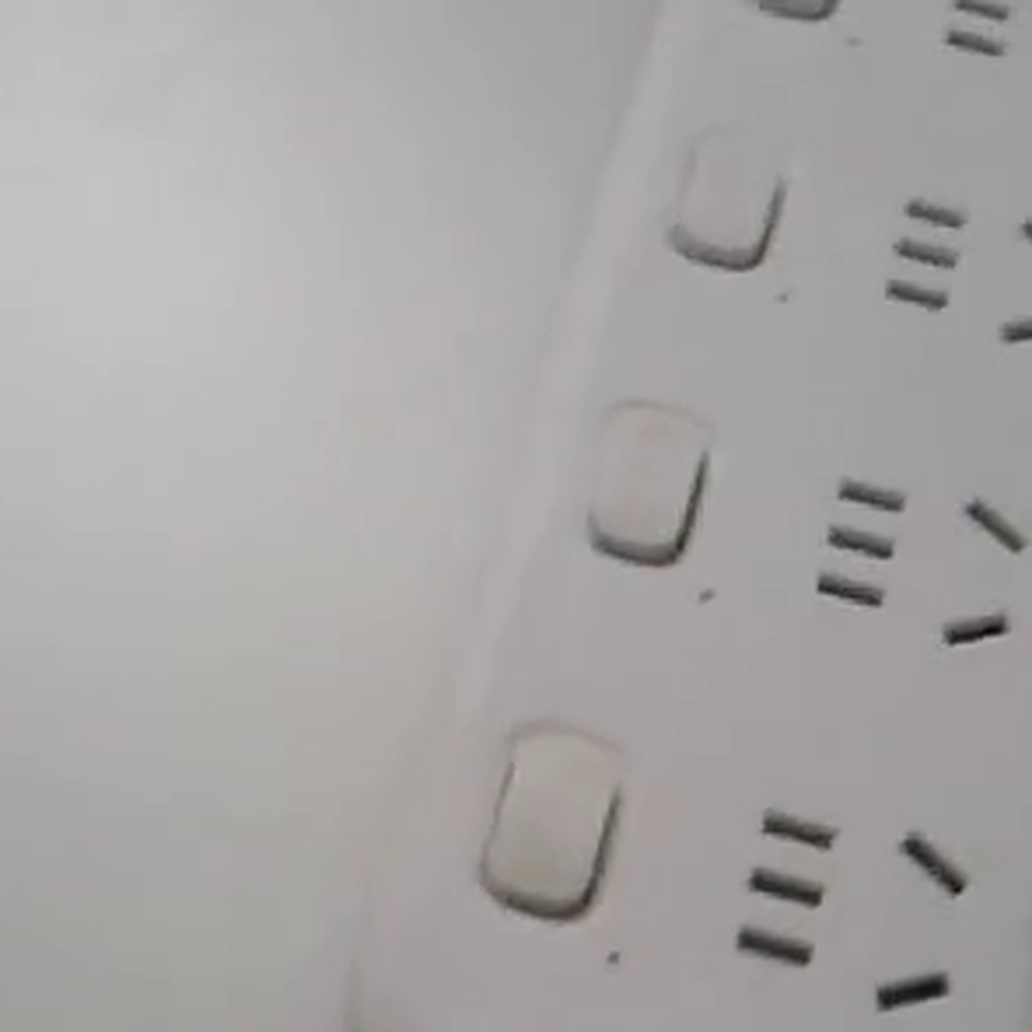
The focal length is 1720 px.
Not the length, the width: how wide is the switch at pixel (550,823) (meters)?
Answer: about 0.011 meters
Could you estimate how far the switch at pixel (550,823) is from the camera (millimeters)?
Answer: about 168 millimeters
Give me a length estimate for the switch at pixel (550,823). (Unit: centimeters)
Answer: about 1.9 centimeters
